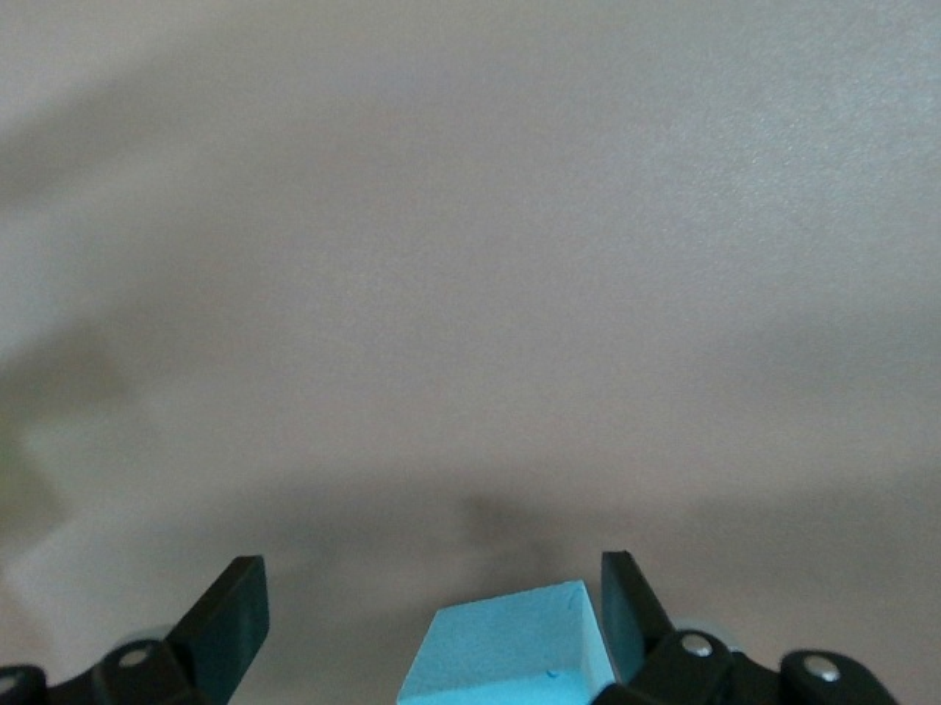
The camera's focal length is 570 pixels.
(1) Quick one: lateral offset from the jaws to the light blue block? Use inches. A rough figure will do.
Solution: Right: 1 in.
